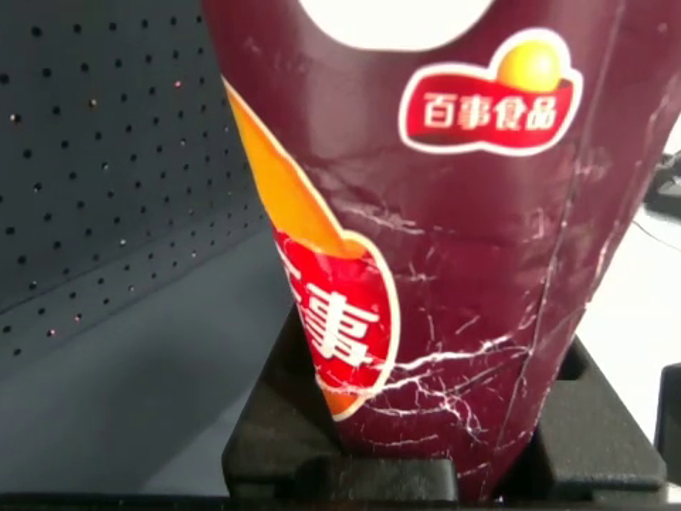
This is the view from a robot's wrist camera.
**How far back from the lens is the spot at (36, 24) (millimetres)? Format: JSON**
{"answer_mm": 293}

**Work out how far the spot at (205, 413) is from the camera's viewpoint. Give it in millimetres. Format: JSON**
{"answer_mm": 360}

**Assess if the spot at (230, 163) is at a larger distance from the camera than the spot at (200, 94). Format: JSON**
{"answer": true}

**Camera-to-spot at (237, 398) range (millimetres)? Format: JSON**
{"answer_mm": 374}

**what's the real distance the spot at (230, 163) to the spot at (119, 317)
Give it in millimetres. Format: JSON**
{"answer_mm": 180}

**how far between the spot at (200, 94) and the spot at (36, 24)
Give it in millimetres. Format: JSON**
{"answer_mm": 144}

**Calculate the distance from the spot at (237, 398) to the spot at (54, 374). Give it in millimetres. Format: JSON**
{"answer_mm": 137}

